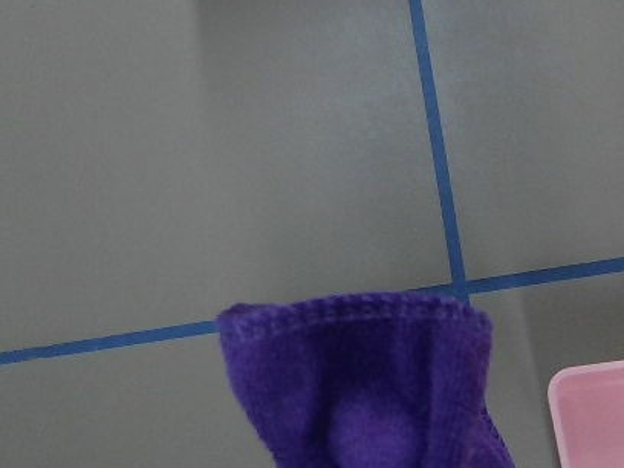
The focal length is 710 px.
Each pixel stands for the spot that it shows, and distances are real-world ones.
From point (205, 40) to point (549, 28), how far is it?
28.9 centimetres

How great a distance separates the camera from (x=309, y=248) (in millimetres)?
551

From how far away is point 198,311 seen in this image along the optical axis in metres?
0.562

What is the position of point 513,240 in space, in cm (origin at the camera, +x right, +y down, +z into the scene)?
(14.8, 0.5, 51.4)

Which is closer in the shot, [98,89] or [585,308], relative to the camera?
[585,308]

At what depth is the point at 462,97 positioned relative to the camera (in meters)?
0.549

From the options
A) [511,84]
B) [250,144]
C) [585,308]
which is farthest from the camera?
[250,144]

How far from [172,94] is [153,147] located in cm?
5.0

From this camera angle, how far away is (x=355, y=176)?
0.555 m

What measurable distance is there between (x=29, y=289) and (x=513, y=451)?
1.328ft

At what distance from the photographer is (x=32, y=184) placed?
627 mm

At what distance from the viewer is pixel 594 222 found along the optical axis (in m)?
0.503

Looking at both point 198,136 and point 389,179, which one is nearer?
point 389,179

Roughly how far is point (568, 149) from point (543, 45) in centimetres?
8.8

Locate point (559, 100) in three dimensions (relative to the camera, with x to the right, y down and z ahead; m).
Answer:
(0.189, -0.102, 0.529)

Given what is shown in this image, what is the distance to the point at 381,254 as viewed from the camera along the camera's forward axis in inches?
21.11

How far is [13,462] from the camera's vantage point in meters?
0.571

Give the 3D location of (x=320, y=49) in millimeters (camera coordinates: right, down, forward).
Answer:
(7, -155, 589)

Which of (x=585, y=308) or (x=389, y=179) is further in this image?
(x=389, y=179)

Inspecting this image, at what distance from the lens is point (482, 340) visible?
0.133 m

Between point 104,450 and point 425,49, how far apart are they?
1.322ft

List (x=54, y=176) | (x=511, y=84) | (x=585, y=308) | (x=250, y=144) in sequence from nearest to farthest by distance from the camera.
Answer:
(x=585, y=308)
(x=511, y=84)
(x=250, y=144)
(x=54, y=176)

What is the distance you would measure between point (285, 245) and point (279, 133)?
0.310ft
